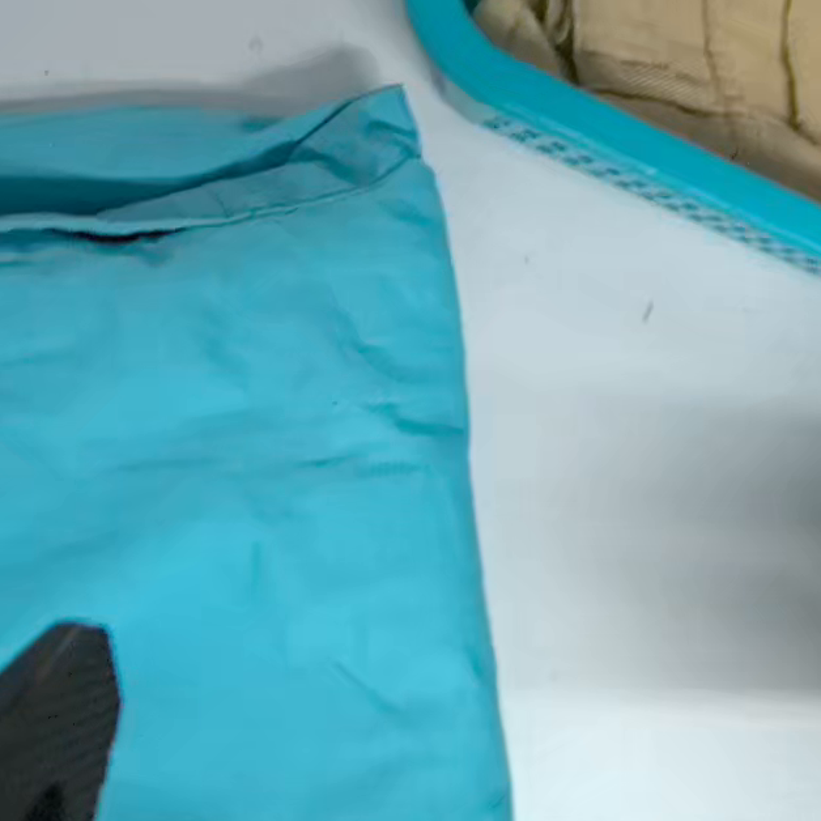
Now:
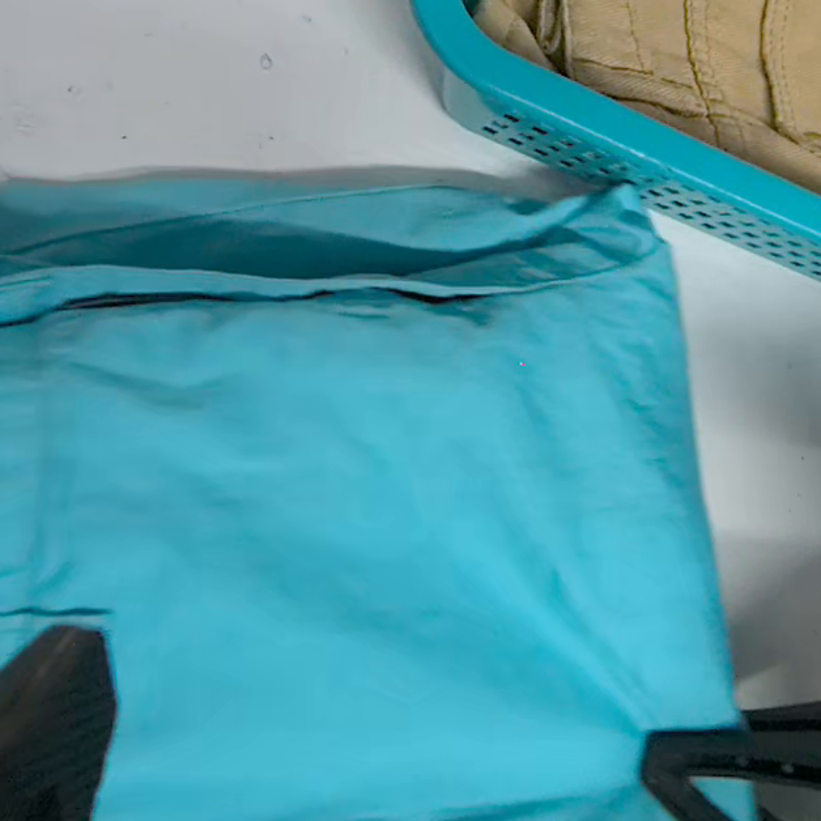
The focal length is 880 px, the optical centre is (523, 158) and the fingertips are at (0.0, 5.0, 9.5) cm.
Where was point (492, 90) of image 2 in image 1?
[476, 88]
